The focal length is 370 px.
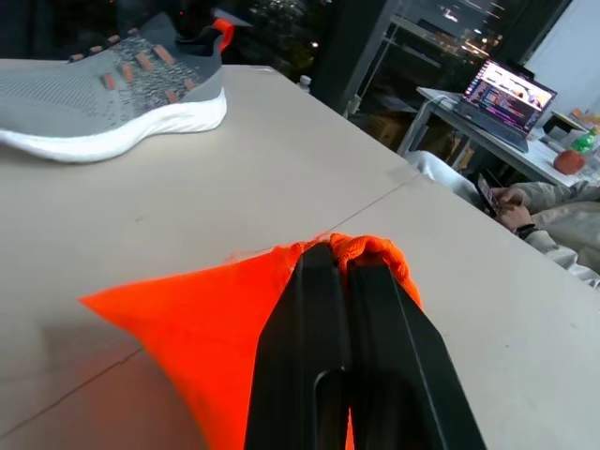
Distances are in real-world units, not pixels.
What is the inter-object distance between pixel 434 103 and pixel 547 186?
54.0cm

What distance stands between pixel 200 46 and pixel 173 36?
0.124ft

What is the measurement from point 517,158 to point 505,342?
1116mm

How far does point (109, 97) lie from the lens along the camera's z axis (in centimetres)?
32.2

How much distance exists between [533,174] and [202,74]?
4.054 feet

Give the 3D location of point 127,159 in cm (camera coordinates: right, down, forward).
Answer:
(-16.3, -6.5, 35.3)

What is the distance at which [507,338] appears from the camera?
0.368m

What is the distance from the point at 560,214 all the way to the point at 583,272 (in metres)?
0.197

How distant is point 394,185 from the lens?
0.555 m

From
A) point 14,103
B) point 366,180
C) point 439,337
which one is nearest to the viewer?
point 439,337

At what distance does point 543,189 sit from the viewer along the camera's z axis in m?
1.063

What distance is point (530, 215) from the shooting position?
3.126ft

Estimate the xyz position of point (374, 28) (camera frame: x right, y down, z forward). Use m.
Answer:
(0.260, -0.671, 1.229)

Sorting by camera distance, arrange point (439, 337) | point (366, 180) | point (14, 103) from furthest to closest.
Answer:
point (366, 180)
point (14, 103)
point (439, 337)

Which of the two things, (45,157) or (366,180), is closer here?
(45,157)

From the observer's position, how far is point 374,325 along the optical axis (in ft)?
0.213

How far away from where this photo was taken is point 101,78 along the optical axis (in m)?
0.319

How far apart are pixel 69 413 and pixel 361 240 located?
0.183 meters

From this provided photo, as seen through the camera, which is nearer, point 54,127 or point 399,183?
point 54,127

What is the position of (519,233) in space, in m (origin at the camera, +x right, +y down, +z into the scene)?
(0.559, 0.016, 0.916)

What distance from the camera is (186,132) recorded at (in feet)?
1.428

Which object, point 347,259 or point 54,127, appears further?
point 54,127

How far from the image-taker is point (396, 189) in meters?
0.543
